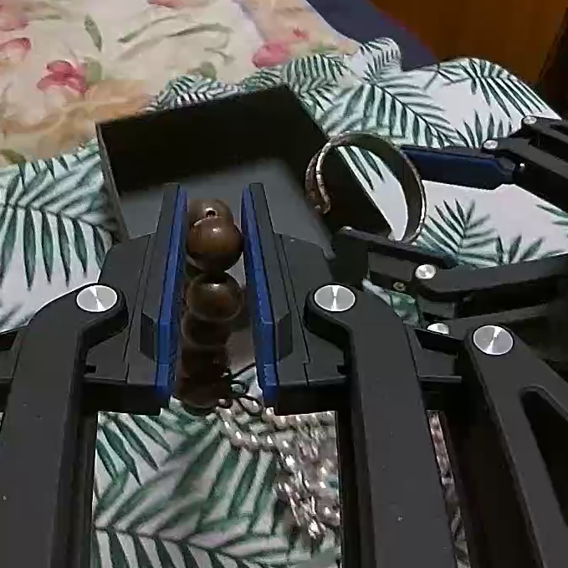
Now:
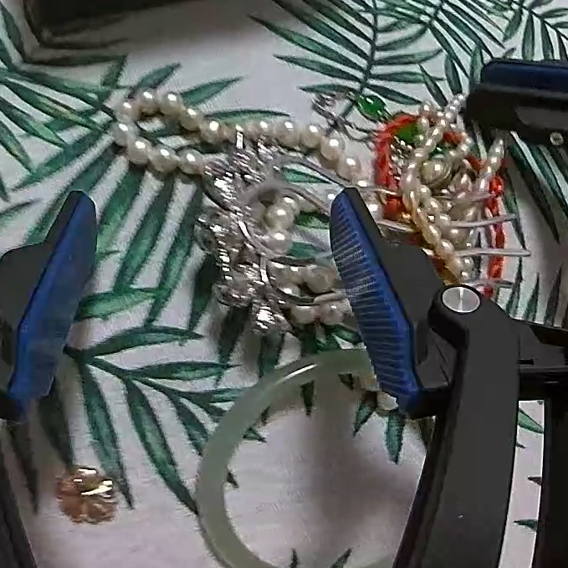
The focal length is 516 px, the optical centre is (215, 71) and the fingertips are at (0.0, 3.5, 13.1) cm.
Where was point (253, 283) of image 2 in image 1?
[308, 512]
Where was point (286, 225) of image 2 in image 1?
[326, 477]
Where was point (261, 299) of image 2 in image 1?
[312, 519]
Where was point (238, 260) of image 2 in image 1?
[300, 501]
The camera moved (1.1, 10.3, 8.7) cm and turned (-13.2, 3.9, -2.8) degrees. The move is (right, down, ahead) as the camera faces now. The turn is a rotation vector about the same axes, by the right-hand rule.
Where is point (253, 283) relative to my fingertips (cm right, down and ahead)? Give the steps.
Same point in image 1: (308, 512)
Lens distortion: too large to triangulate
Depth ≈ 11.7 cm
Right of the camera ≈ 0.9 cm
Down from the camera ≈ 5.1 cm
Offset = (right, down, depth) − fingertips = (0.9, 5.1, 11.7) − (0.0, 3.5, 13.1) = (0.9, 1.6, -1.4) cm
Between the fingers? maybe
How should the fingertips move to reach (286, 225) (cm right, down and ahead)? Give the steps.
Same point in image 1: (326, 477)
Lens distortion: too large to triangulate
Depth ≈ 13.1 cm
Right of the camera ≈ 1.9 cm
Down from the camera ≈ 4.1 cm
Offset = (right, down, depth) − fingertips = (1.9, 4.1, 13.1) − (0.0, 3.5, 13.1) = (1.9, 0.6, 0.0) cm
Between the fingers? yes
